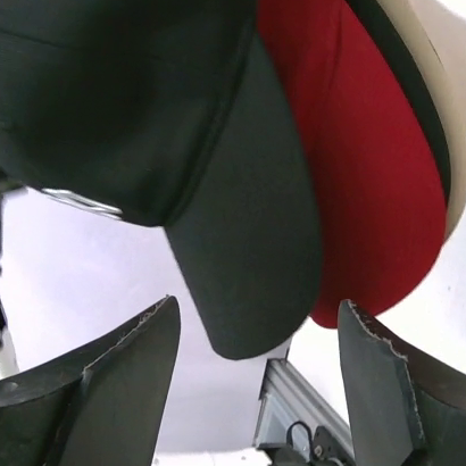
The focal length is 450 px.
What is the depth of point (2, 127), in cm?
16.8
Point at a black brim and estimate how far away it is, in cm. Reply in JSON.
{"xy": [244, 239], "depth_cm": 18.7}
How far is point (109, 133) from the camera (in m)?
0.175
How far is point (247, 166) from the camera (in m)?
0.175
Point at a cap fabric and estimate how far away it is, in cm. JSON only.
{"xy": [125, 97], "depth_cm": 16.8}
